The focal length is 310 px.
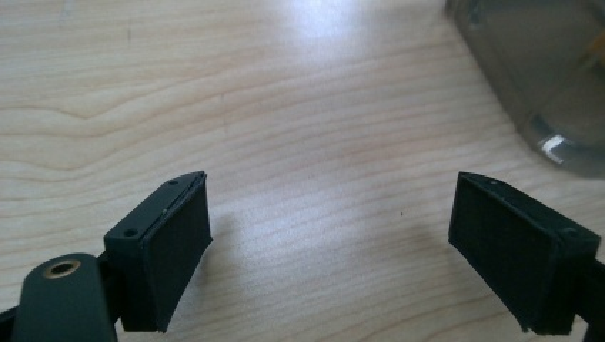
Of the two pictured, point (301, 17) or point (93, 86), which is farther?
point (301, 17)

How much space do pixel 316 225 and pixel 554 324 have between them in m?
0.066

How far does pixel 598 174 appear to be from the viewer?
0.379 ft

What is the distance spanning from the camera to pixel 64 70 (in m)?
0.141

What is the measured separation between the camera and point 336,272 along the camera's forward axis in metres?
0.100

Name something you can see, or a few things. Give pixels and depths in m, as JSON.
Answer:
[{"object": "container", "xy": [542, 79], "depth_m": 0.137}]

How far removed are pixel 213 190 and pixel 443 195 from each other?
0.084 m

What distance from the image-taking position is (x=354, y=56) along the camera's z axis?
0.476ft

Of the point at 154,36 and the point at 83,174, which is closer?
the point at 83,174

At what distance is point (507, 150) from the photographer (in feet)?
0.399

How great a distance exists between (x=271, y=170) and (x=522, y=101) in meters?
0.111

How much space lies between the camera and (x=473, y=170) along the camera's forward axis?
117 millimetres

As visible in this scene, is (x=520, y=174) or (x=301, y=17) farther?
(x=301, y=17)

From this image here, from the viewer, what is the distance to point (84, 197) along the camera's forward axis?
112 mm

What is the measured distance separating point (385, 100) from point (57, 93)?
14.3 cm

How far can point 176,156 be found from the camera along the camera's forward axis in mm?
120

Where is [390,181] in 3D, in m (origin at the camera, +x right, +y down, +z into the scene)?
(0.033, 0.004, 0.115)

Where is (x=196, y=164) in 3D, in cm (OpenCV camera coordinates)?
(-4.1, -0.3, 11.9)
